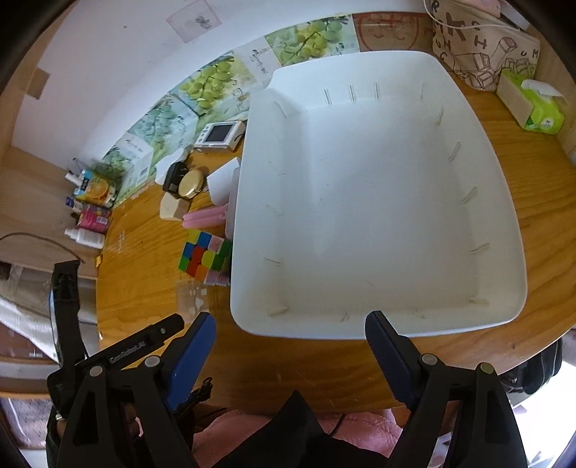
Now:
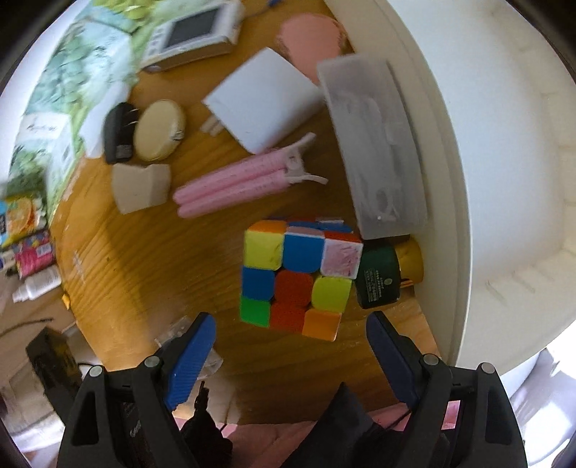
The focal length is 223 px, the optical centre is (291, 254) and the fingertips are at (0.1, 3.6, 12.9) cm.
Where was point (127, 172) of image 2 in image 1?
[169, 198]
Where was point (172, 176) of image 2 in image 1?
[189, 207]
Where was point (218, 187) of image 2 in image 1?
[199, 215]
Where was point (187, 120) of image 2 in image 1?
[203, 183]
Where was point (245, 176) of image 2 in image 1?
[209, 214]
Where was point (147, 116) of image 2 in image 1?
[187, 175]
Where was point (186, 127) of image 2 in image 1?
[201, 187]
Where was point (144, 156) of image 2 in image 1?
[180, 194]
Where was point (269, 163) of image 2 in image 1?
[217, 210]
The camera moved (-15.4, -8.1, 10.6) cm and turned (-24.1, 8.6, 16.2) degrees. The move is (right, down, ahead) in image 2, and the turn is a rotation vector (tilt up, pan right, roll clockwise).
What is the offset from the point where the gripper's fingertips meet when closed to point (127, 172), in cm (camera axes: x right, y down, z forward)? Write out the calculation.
Same point in image 1: (169, 198)
Lens distortion: noticeable, but triangulation still works here
Corrected for the turn = (169, 198) rotated by (24.1, -8.6, -16.2) degrees = (59, 124)
Shift in x = 59 - 127 = -68 px
Pixels from centre = 59 - 291 = -232 px
Depth = (focal length * move right - pixels from centre * move ahead) / shift = (223 * (-15.4) - (-232) * 10.6) / (-68) = (-3434.2 - (-2459.2)) / (-68) = -975 / (-68) = 14.3 cm
Right of the camera: about -14.0 cm
Down from the camera: about -7.1 cm
From the fingertips = (right, down, depth) - fingertips = (-14.0, -7.1, 14.3) - (0.1, 3.6, 12.9) = (-14.1, -10.7, 1.4) cm
Would the fingertips close on that exact spot? no
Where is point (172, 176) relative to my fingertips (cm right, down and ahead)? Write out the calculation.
Same point in image 1: (189, 207)
Lens distortion: too large to triangulate
Depth by eye: about 15.7 cm
Right of the camera: about -9.8 cm
Down from the camera: about -6.4 cm
From the fingertips = (right, down, depth) - fingertips = (-9.8, -6.4, 15.7) - (0.1, 3.6, 12.9) = (-9.9, -10.0, 2.8) cm
Would the fingertips close on that exact spot? no
